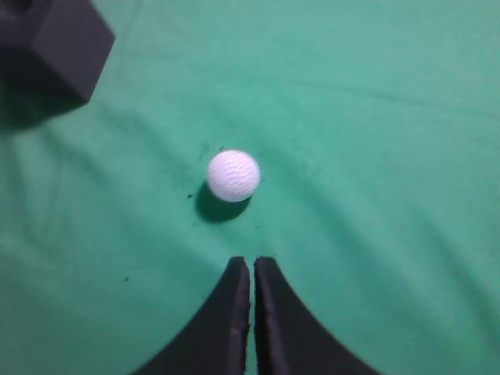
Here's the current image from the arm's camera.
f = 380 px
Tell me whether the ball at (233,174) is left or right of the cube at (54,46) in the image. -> Right.
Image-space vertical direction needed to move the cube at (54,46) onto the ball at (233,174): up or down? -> Down.
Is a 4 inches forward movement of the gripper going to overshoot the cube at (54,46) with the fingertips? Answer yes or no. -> No.
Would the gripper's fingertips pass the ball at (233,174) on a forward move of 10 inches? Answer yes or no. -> Yes.
